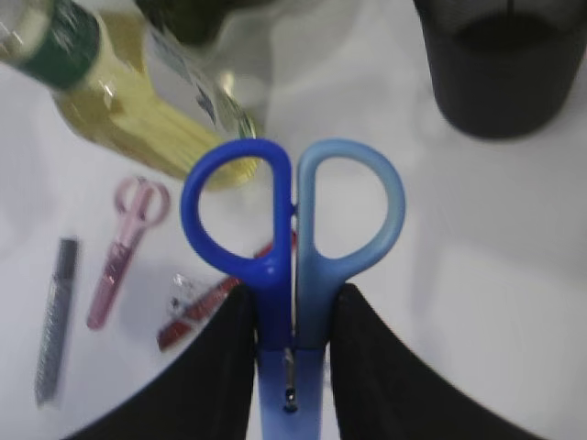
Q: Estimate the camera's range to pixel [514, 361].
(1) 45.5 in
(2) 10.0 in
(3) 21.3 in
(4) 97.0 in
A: 2
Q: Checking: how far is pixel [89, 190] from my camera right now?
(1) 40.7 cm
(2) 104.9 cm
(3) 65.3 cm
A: 1
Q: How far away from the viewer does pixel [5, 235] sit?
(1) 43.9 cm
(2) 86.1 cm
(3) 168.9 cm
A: 1
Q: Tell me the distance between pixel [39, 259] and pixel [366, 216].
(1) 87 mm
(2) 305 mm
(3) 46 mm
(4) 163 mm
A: 2
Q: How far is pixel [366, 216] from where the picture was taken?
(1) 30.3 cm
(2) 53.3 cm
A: 1
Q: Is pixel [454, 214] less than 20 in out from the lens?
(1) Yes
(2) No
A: 1
